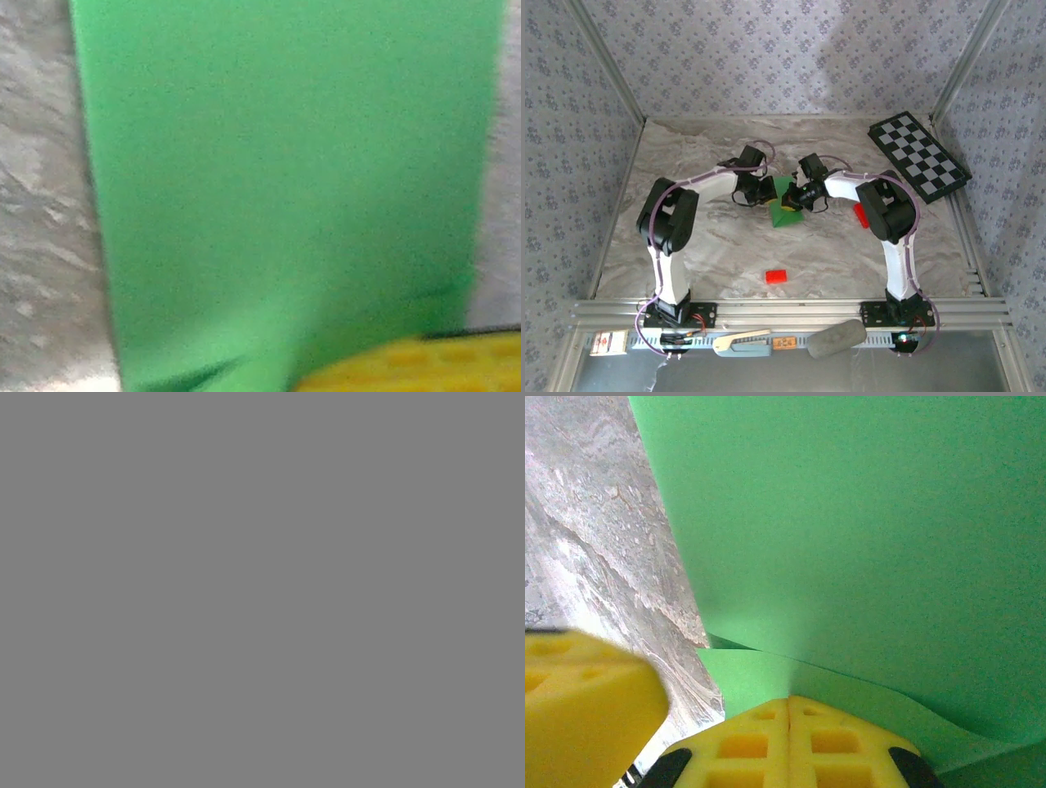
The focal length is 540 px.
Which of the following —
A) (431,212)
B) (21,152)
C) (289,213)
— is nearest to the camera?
(21,152)

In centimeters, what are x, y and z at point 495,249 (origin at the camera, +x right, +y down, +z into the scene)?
(6.7, 1.5, 15.1)

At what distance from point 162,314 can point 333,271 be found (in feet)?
0.133

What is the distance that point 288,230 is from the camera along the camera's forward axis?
0.374 ft

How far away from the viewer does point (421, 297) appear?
141 millimetres

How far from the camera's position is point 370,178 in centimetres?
12.1

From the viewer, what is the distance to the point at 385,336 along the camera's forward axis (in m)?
0.138

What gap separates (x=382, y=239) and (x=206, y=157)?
0.050 m

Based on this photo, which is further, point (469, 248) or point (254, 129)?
point (469, 248)

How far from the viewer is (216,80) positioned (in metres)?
0.098

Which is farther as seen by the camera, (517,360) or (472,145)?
(472,145)

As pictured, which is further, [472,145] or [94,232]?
[472,145]

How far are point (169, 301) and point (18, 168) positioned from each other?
1.44 inches

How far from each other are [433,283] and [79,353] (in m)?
0.090

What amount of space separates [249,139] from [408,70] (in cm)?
4.1

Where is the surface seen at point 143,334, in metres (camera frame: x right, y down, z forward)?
(-0.023, 0.027, 0.104)

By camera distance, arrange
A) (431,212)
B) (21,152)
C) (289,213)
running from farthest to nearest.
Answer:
1. (431,212)
2. (289,213)
3. (21,152)

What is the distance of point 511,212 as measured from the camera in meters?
0.150

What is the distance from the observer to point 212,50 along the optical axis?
0.317ft

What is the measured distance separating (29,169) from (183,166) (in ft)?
0.084

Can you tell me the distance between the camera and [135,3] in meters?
0.089

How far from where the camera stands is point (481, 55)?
12.8 cm

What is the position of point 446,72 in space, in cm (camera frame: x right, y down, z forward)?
(4.3, -2.8, 12.4)
